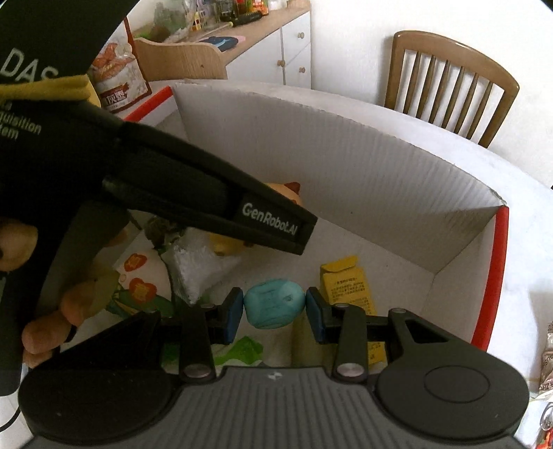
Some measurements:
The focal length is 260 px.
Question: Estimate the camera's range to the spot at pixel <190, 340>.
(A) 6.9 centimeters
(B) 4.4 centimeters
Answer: A

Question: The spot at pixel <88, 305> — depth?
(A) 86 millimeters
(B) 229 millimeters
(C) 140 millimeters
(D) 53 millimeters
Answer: A

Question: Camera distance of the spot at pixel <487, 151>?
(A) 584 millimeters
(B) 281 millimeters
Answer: B

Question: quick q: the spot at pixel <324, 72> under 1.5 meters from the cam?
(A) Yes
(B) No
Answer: A

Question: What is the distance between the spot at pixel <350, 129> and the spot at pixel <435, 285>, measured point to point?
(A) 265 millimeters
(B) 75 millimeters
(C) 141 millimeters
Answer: C

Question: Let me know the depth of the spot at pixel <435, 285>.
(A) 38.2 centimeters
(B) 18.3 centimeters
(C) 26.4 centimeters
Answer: B

